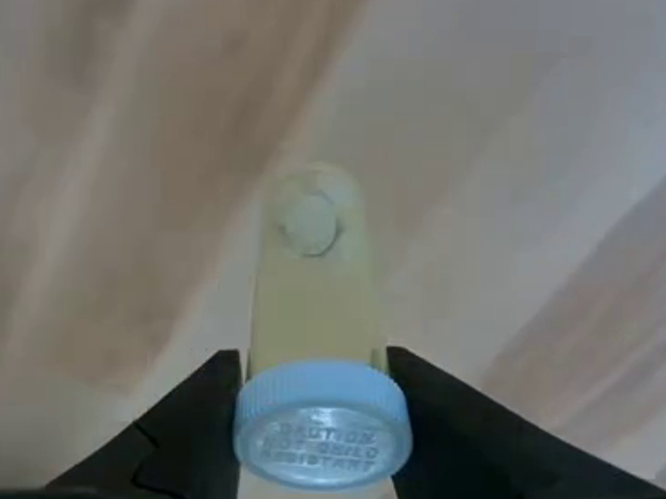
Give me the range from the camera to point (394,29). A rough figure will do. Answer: 0.14 meters
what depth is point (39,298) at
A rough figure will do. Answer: 0.17 meters
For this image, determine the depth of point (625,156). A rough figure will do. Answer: 0.17 meters
